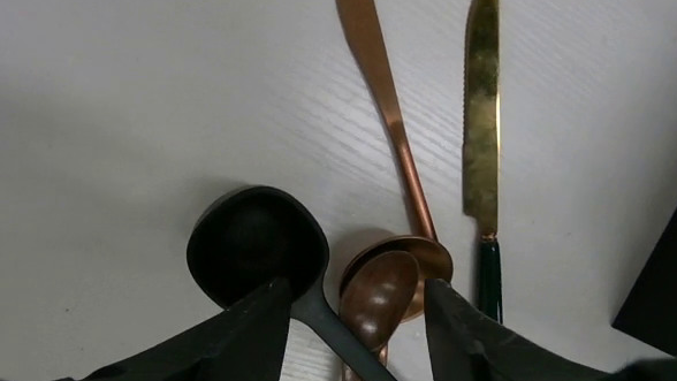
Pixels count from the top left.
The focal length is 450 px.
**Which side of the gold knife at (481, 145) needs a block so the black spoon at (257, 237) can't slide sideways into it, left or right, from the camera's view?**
left

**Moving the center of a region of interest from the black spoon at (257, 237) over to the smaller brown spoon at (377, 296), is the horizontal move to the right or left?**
right

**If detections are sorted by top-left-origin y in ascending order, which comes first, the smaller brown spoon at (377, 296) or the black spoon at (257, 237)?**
the black spoon

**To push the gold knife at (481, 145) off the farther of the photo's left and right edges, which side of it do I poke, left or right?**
right

